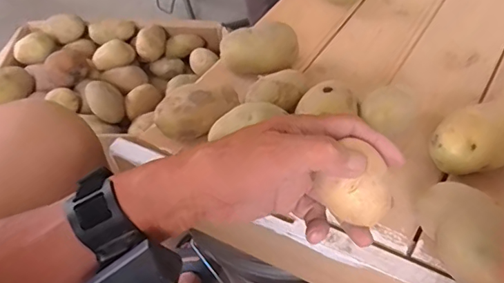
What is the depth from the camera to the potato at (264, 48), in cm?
52.5
